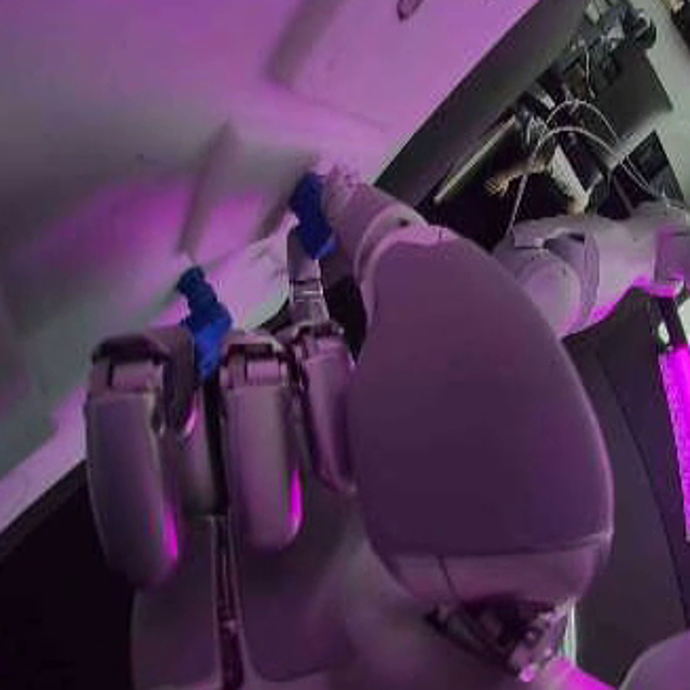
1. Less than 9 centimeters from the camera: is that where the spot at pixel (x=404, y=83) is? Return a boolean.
False
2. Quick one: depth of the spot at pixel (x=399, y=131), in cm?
16.0 centimeters
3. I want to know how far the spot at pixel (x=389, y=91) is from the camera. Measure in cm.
10.6 centimeters
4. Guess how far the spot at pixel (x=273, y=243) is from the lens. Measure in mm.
171 millimeters
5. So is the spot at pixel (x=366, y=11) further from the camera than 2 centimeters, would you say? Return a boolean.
True
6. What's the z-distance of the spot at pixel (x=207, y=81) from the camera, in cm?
5.4 centimeters
